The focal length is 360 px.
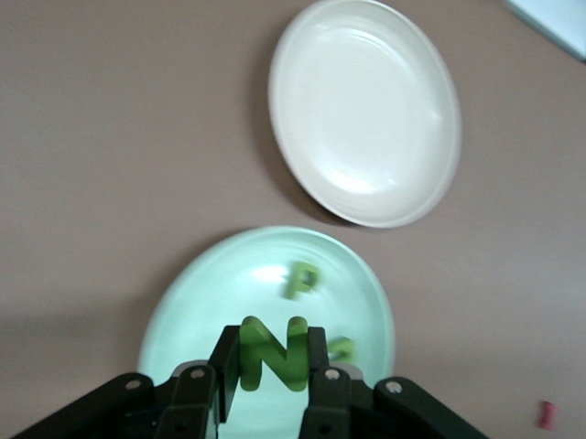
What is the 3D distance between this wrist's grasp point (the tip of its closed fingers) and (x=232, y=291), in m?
0.107

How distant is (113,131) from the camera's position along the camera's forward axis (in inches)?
9.37

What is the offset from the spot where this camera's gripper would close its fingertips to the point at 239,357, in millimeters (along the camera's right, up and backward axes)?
(-14, 5, 14)

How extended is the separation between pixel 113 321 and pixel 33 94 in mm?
153

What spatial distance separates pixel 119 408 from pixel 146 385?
0.011 m

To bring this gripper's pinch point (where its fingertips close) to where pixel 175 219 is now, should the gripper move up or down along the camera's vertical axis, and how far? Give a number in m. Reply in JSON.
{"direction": "up", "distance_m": 0.065}

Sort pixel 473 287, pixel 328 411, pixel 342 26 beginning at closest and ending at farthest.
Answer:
pixel 328 411
pixel 342 26
pixel 473 287

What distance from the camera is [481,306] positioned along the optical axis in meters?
0.393

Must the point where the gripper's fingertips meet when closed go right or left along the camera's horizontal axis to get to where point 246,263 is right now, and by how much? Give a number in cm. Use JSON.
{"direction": "left", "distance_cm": 2.6}

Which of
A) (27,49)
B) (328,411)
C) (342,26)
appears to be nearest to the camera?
(328,411)

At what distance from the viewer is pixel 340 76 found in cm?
31.5

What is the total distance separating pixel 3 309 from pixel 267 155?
0.201 meters

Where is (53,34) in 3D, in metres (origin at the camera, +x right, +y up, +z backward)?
(-0.155, 0.121, -0.225)

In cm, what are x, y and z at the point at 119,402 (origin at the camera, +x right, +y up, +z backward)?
(-5.0, -5.1, -10.0)

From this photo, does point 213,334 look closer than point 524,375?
Yes

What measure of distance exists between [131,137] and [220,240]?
0.094 metres

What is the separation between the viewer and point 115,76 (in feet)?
0.785

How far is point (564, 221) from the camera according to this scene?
0.470 metres

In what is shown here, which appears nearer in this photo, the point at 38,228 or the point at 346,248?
the point at 38,228

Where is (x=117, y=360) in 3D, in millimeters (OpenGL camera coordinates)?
(-119, -92, -235)

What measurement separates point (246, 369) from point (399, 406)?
0.069 meters

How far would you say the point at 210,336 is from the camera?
25.5 centimetres

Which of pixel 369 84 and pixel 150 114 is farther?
pixel 369 84

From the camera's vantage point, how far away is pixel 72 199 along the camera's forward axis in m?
0.226

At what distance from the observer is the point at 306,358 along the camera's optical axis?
0.469ft

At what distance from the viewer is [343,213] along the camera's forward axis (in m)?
0.293

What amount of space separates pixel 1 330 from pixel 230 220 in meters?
0.154
